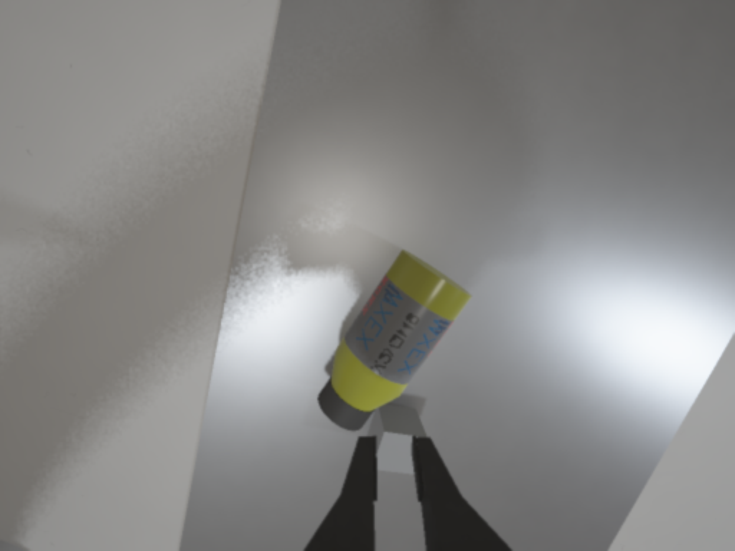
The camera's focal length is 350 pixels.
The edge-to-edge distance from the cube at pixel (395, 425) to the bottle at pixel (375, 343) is 1 centimeter.
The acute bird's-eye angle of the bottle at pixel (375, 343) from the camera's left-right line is 57 deg.
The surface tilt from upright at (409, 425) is 0 deg.
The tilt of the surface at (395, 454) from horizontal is 0 deg.
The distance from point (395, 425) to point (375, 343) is 7 centimeters.
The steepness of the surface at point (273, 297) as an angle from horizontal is 0 deg.
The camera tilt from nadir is 18 deg.
